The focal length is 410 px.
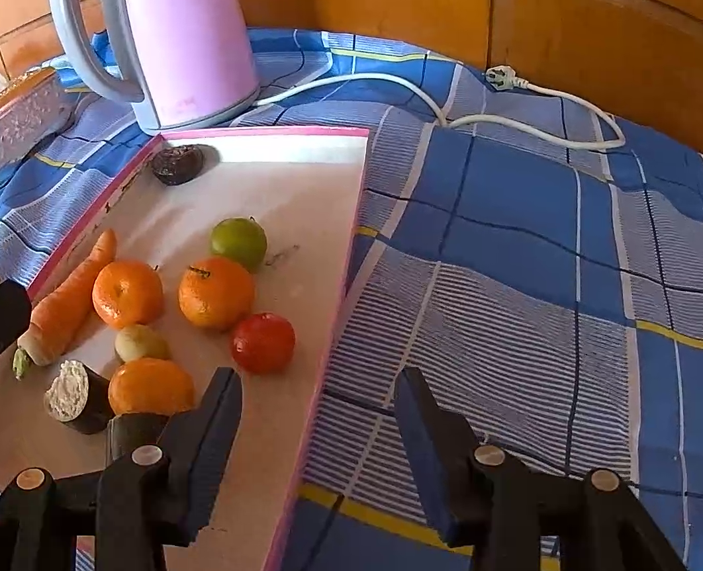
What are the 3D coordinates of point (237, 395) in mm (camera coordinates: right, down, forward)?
(-33, 32, 112)

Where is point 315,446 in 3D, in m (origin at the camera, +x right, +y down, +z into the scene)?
(-0.015, 0.072, 0.171)

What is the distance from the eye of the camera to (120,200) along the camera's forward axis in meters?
0.273

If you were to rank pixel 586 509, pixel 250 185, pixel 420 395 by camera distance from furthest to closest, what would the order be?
1. pixel 250 185
2. pixel 420 395
3. pixel 586 509

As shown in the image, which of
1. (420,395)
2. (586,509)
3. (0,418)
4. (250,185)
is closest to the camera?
(586,509)

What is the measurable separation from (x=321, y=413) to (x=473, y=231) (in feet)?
0.528

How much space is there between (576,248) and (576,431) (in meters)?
0.139

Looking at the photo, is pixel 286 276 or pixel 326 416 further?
pixel 286 276

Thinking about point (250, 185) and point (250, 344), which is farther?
point (250, 185)

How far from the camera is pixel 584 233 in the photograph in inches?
10.49

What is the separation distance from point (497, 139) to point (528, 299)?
162mm

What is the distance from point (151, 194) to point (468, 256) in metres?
0.245

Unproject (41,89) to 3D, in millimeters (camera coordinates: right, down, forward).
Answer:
(-407, -259, 376)

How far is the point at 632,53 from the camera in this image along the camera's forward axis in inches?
13.26

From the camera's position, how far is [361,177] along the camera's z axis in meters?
0.244

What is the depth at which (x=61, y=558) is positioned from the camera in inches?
1.95

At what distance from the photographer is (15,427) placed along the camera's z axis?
0.527ft

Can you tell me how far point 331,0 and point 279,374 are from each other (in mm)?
464

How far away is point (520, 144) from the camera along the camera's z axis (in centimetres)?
31.9

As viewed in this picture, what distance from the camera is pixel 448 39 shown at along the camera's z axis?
0.420 m

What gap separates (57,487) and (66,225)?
0.287 metres

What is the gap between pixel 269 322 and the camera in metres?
0.185

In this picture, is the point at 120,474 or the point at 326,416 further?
the point at 326,416
